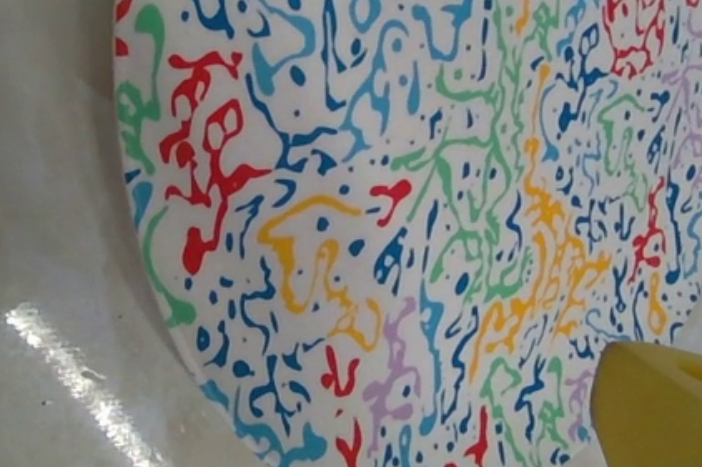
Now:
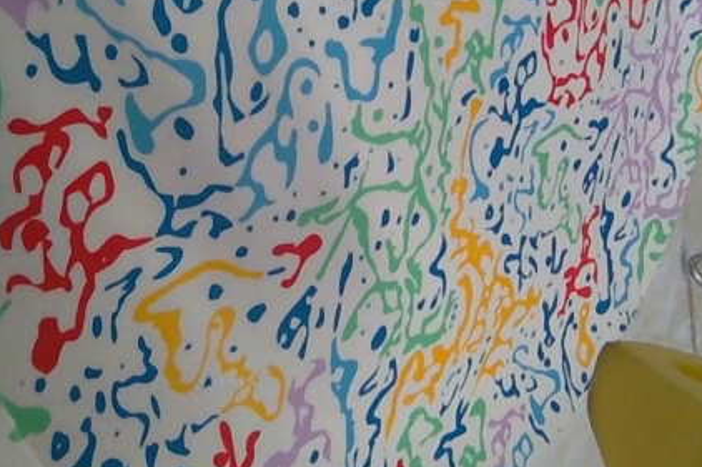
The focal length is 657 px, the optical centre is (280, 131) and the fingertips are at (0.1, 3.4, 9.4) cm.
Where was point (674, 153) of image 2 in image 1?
out of view
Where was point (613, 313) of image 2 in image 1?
[682, 283]
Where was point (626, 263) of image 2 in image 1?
[694, 235]
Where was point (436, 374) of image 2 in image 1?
[514, 326]
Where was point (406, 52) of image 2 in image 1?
[481, 18]
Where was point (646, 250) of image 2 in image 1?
out of view
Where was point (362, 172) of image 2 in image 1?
[445, 125]
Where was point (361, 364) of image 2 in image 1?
[447, 307]
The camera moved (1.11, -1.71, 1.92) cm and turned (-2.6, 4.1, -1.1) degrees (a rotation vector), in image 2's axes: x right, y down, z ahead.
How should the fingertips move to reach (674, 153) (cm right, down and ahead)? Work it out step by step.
In image 1: out of view, so can't triangulate
Depth by eye ≈ 23.4 cm
Right of the camera ≈ 14.2 cm
Down from the camera ≈ 0.8 cm
From the fingertips = (right, down, depth) - fingertips = (14.2, 0.8, 23.4) - (0.1, 3.4, 9.4) = (14.1, -2.6, 14.0) cm
Would closing now pinch that exact spot? no
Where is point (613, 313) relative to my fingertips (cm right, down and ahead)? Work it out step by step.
In image 1: (682, 283)
Lens distortion: small
Corrected for the turn = (682, 283) rotated by (2.6, -4.1, 1.1) degrees = (614, 253)
Shift in y = 253 - 313 = -60 px
Pixels from centre = 253 - 131 = 122 px
Depth = (focal length × move down - pixels from centre × move ahead) / shift = (657 × (-1.71) - 122 × 1.92) / (-60) = (-1123.47 - 234.24) / (-60) = -1357.71 / (-60) = 22.6 cm
Right of the camera = (x - centre x) × depth / focal length = (613 - 280) × 22.6 / 657 = 11.5 cm
Down from the camera = (y - centre y) × depth / focal length = (313 - 131) × 22.6 / 657 = 6.3 cm
From the fingertips = (right, down, depth) - fingertips = (11.5, 6.3, 22.6) - (0.1, 3.4, 9.4) = (11.4, 2.9, 13.2) cm
Would closing now pinch that exact spot? no
